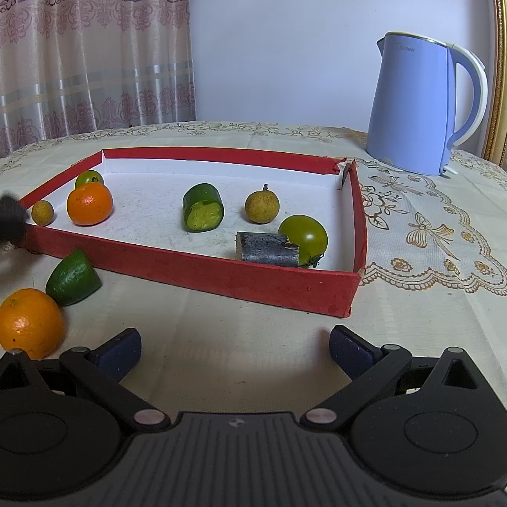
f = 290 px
> To check whether a tray fits between them, you run a ruler from the cut green chunk at column 202, row 207 toward the small brown fruit at column 42, row 212. Which way in the picture does it point, right or left?
Left.
> If this image loads line by line from the top down, which of the blue kettle at column 423, row 105 or the brownish round fruit at column 261, row 206 appears on screen first?
The blue kettle.
> If the cut green chunk at column 202, row 207 were pushed sideways until it fit snugly against the loose orange at column 29, row 323, which way would it travel in the photo, right or left?
Left.
> With the camera turned upside down around its lens axis, which side of the brownish round fruit at column 261, row 206 would the loose orange at column 29, row 323 be on, right or left?
Right.
> Relative to the blue kettle at column 423, row 105, does the cut green chunk at column 202, row 207 belong to the background or the foreground of the shot?
The foreground.
